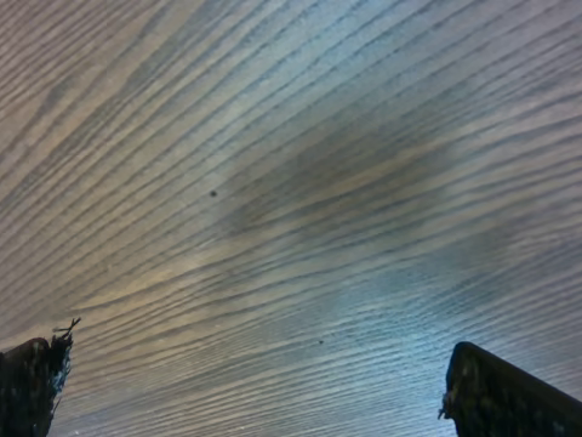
Question: does the spot at pixel (455,148) exceed 10 inches in distance from the camera
Answer: no

Question: does the spot at pixel (217,138) exceed 10 inches in distance from the camera
Answer: no

Question: does the spot at pixel (576,129) exceed 10 inches in distance from the camera
Answer: no

Question: does the spot at pixel (142,27) exceed 10 inches in distance from the camera
Answer: no

Question: does the spot at pixel (394,301) exceed 6 inches in distance from the camera
Answer: yes

